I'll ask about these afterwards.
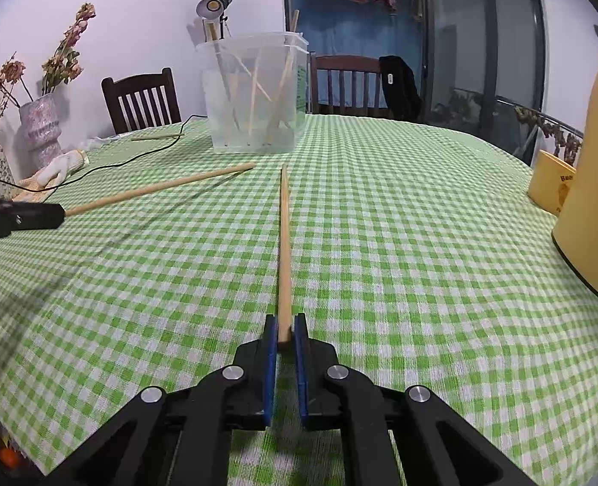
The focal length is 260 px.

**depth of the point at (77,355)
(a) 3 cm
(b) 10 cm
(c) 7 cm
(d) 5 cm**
b

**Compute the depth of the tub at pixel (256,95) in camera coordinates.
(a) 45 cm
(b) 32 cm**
b

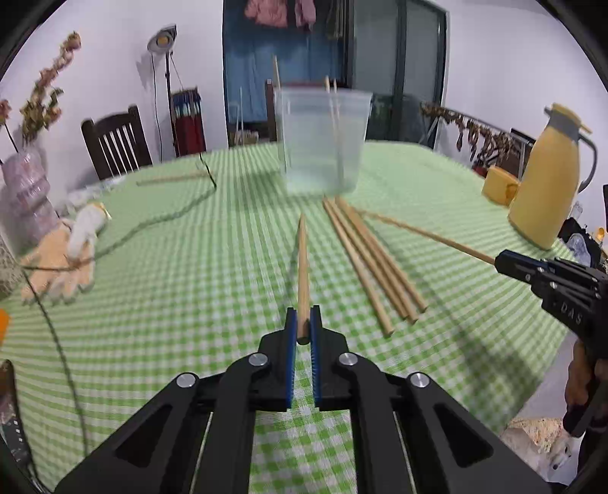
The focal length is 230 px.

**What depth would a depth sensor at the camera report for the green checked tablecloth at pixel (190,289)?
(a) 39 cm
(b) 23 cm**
b

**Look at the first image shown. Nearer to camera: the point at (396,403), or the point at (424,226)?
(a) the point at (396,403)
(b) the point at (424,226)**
a

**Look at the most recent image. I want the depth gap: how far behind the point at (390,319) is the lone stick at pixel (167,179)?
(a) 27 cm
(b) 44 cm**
a

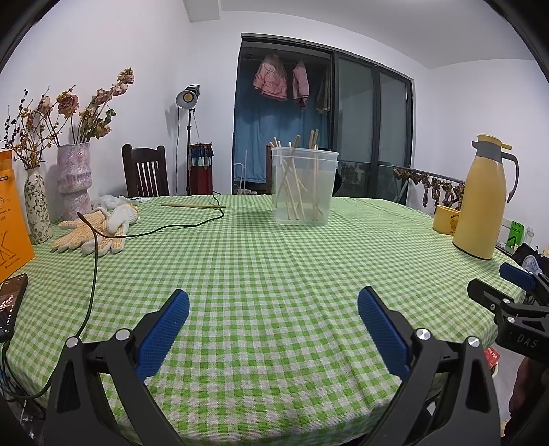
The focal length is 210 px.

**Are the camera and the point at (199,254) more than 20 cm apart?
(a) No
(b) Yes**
b

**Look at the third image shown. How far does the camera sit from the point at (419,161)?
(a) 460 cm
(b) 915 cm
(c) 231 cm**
c

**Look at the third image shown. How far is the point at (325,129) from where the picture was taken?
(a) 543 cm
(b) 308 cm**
b

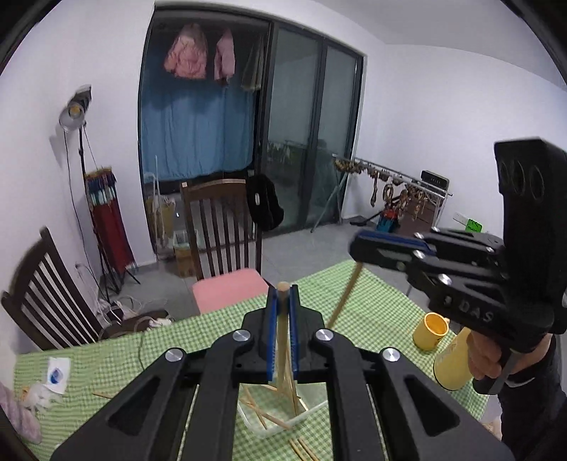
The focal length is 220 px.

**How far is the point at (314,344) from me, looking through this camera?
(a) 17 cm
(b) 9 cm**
b

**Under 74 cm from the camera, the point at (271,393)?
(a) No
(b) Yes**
b

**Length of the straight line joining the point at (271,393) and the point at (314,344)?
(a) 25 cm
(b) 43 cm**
b

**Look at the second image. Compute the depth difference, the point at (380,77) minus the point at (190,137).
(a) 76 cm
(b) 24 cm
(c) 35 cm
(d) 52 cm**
c

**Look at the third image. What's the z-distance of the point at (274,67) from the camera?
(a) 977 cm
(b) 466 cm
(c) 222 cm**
c

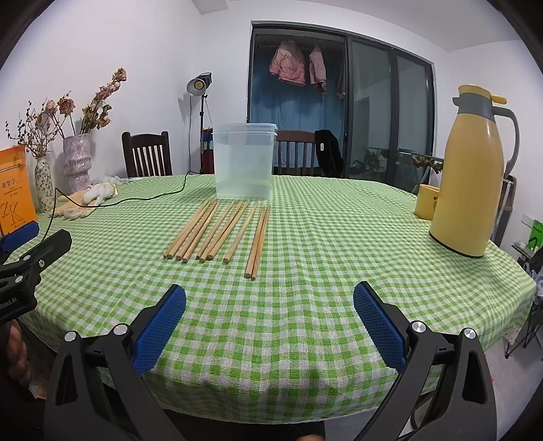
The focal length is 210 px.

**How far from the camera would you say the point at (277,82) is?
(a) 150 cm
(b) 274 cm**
b

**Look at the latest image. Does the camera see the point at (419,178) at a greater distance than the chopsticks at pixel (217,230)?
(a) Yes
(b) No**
a

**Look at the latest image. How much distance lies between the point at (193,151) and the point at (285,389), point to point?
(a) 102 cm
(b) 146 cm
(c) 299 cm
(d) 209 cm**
d

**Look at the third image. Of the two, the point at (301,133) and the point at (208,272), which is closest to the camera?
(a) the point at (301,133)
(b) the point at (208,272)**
b

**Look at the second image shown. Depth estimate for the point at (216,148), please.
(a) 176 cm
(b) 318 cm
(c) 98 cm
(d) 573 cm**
a

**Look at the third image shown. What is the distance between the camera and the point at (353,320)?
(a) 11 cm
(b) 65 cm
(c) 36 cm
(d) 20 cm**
d

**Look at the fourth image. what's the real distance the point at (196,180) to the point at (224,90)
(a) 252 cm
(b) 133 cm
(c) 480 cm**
b

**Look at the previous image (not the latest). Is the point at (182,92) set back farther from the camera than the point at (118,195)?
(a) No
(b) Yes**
b

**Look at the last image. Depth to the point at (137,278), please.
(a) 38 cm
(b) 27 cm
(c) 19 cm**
c

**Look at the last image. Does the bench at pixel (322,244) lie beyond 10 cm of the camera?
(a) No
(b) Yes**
b

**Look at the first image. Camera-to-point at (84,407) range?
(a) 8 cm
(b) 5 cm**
a

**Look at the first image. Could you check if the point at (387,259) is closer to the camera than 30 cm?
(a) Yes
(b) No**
a

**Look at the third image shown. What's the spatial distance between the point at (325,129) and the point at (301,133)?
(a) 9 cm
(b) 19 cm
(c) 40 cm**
c

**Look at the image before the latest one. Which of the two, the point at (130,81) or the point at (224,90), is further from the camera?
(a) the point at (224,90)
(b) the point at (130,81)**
a

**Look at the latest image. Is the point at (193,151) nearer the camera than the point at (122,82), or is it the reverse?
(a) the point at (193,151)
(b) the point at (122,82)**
b

